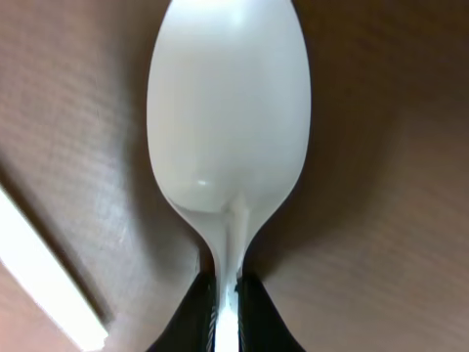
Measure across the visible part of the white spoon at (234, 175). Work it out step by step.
Physical size: about 3.6 cm
Edges: (154, 175), (298, 175)
Size in the image = 298 - 154 = 144 px
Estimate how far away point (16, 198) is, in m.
0.087
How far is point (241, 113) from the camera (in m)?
0.073
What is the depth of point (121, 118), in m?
0.076
